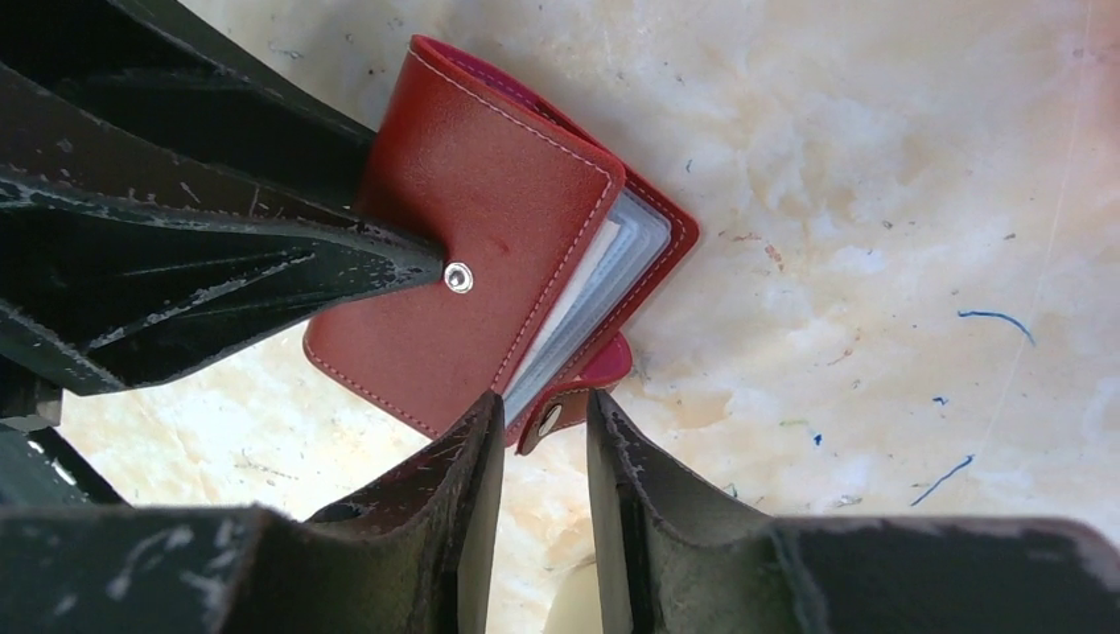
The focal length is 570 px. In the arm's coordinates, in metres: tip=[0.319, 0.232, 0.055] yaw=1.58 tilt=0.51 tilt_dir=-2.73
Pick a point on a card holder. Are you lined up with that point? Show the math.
Card holder: at (491, 178)
Going straight down, the gripper lands at: (560, 364)
Gap right in the image ≈ -0.016 m
Gap up in the image ≈ 0.054 m
Image right, in the arm's axes = (cos(yaw), sin(yaw)) = (cos(1.58), sin(1.58)) = (-0.009, 1.000)
Image up, in the arm's axes = (-sin(yaw), cos(yaw)) = (-1.000, -0.009)
Move = gap right × image right + gap up × image up = -0.016 × (-0.009, 1.000) + 0.054 × (-1.000, -0.009) = (-0.054, -0.016) m
New position = tip + move = (0.319, 0.232) + (-0.054, -0.016) = (0.265, 0.216) m
Length of the move = √((-0.054)² + (-0.016)²) = 0.056 m
Lined up (within 0.02 m)? 0.056 ≥ 0.02, so no
